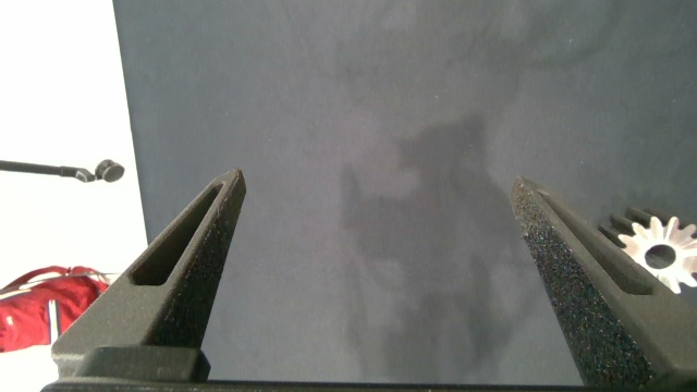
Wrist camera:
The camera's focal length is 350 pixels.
**Estimate the camera's range to the larger gear seen at (659, 253). Use inches. Just the number.**
9

**Say the depth of the surface at (160, 268). Use inches. Just the number.**
3

**What's the camera depth reading for the surface at (571, 264)? Use inches. Just the number.**
4

**Checking: how far is the surface at (435, 182) from my camera right now? Use inches. Just the number.**
11

**Which is farther from the spot the photo was taken from, the surface at (646, 360) or the surface at (202, 309)?**
surface at (202, 309)

**Who's farther from the camera here, the surface at (562, 19) or the surface at (411, 353)?**
surface at (411, 353)

**I need the actual distance from the larger gear seen at (659, 253) to the surface at (571, 264), not the on-screen one. Use inches. Just the number.**
8

